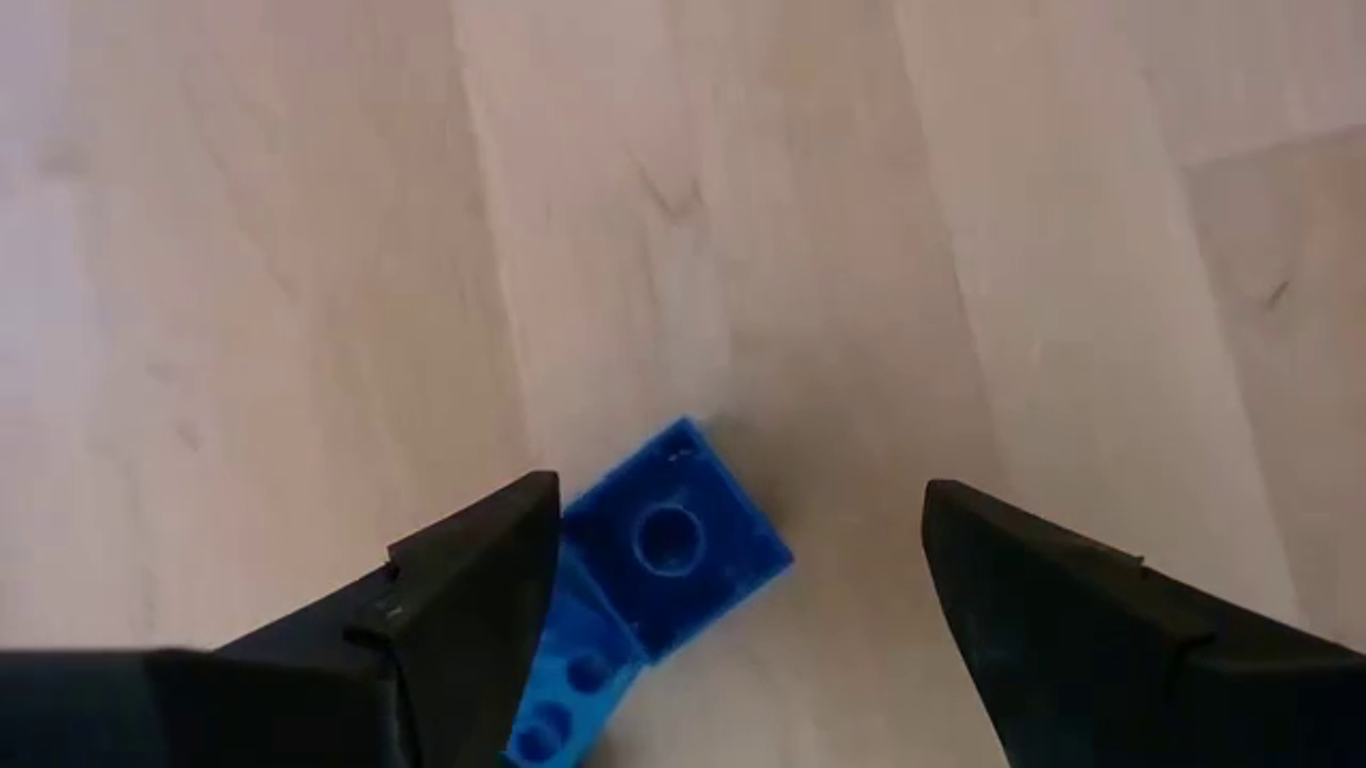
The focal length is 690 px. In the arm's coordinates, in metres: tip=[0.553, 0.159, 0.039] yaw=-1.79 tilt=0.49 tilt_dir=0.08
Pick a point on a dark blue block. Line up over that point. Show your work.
Dark blue block: pixel (679, 540)
Where the gripper would land: (756, 507)
Error right in the image ≈ -0.014 m
Error up in the image ≈ -0.006 m
Image right, in the arm's axes = (cos(yaw), sin(yaw)) = (cos(-1.79), sin(-1.79)) = (-0.217, -0.976)
Image up, in the arm's axes = (-sin(yaw), cos(yaw)) = (0.976, -0.217)
Move = error right * image right + error up * image up = -0.014 * (-0.217, -0.976) + (-0.006) * (0.976, -0.217) = (-0.003, 0.015) m
Target = tip + move = (0.553, 0.159) + (-0.003, 0.015) = (0.550, 0.174) m
Length of the move = sqrt((-0.003)^2 + 0.015^2) = 0.015 m
Lined up to begin with (within 0.02 m)? 0.015 < 0.02, so yes
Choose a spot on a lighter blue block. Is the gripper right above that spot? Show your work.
Lighter blue block: pixel (560, 688)
Where the gripper would land: (756, 507)
Error right in the image ≈ -0.036 m
Error up in the image ≈ -0.033 m
Image right, in the arm's axes = (cos(yaw), sin(yaw)) = (cos(-1.79), sin(-1.79)) = (-0.217, -0.976)
Image up, in the arm's axes = (-sin(yaw), cos(yaw)) = (0.976, -0.217)
Move = error right * image right + error up * image up = -0.036 * (-0.217, -0.976) + (-0.033) * (0.976, -0.217) = (-0.024, 0.042) m
Target = tip + move = (0.553, 0.159) + (-0.024, 0.042) = (0.529, 0.201) m
Length of the move = sqrt((-0.024)^2 + 0.042^2) = 0.048 m
Lined up (within 0.02 m)? 0.048 >= 0.02, so no
